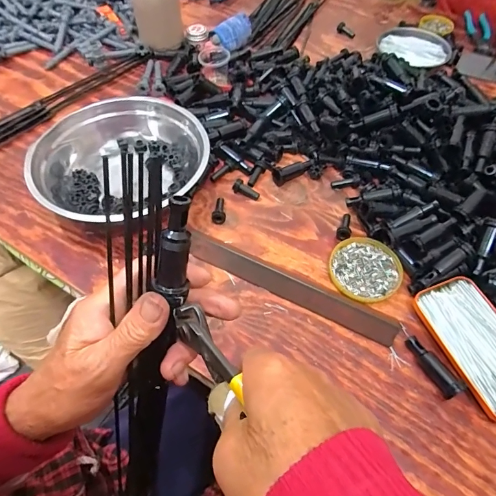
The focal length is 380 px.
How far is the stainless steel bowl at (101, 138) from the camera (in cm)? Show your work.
Opposite edges: (25, 182), (207, 135)
Real size ≈ 25.2 cm
Apparent size = √((207 − 25)² + (182 − 135)²) = 188 px
Depth = focal length × real size / apparent size = 380 × 25.2 / 188 = 50.9 cm
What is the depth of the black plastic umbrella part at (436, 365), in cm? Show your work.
Opposite edges: (405, 339), (457, 394)
Real size ≈ 7.6 cm
Apparent size = √((457 − 405)² + (394 − 339)²) = 76 px
Depth = focal length × real size / apparent size = 380 × 7.6 / 76 = 38.0 cm
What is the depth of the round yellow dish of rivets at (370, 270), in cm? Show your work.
Opposite edges: (328, 269), (403, 270)
Real size ≈ 8.9 cm
Apparent size = √((403 − 328)² + (270 − 269)²) = 75 px
Depth = focal length × real size / apparent size = 380 × 8.9 / 75 = 45.1 cm
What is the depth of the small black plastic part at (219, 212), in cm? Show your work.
Opposite edges: (218, 197), (218, 224)
Real size ≈ 3.6 cm
Apparent size = 224 − 197 = 27 px
Depth = focal length × real size / apparent size = 380 × 3.6 / 27 = 50.7 cm
